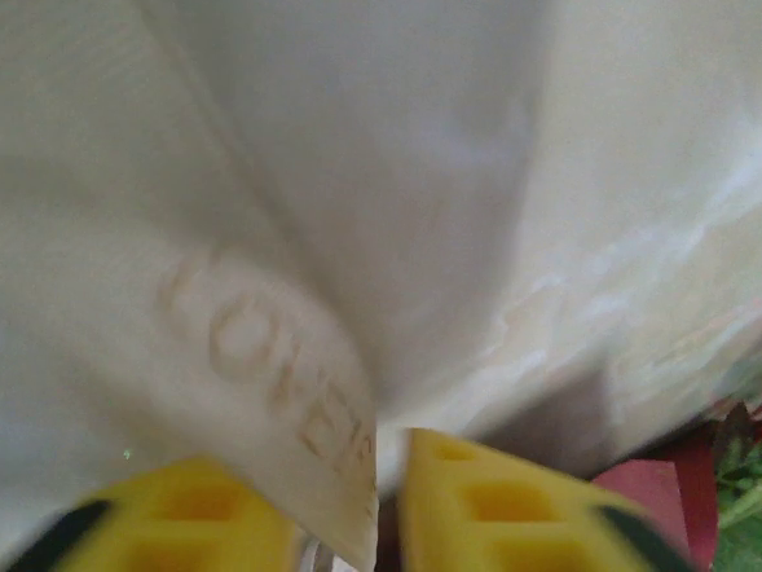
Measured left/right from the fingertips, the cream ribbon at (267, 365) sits 0.011m to the left.
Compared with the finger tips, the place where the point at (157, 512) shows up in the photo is lower.
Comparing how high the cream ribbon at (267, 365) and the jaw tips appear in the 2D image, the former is higher.
